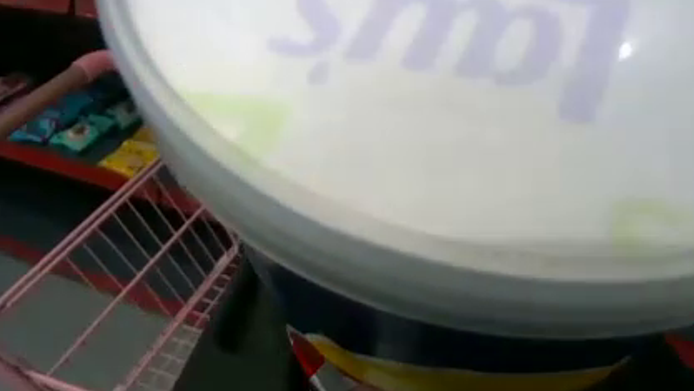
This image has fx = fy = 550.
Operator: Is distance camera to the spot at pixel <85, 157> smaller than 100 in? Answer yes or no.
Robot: yes
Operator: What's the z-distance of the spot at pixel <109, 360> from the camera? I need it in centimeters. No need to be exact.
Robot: about 135 cm
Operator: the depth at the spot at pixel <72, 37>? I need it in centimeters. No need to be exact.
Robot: about 136 cm
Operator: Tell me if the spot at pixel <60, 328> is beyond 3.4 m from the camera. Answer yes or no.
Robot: no
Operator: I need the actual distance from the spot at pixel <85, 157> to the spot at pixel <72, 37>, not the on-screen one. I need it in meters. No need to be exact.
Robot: about 0.36 m
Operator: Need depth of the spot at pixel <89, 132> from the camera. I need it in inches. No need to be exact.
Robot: about 49 in
